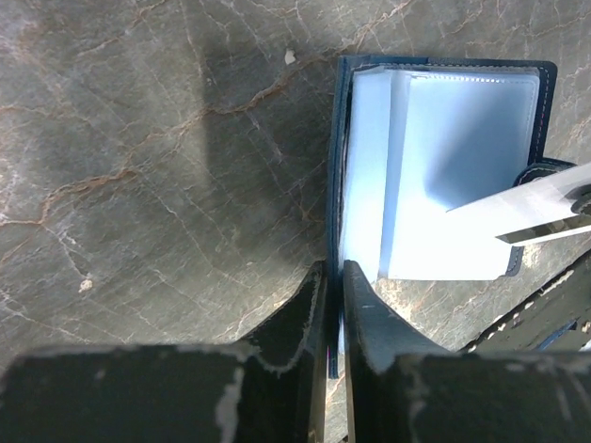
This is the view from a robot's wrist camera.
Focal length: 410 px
the card holder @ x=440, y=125 forward distance from tips along the tool axis: 5.7 centimeters.
the card holder horizontal side vs hand: Right.
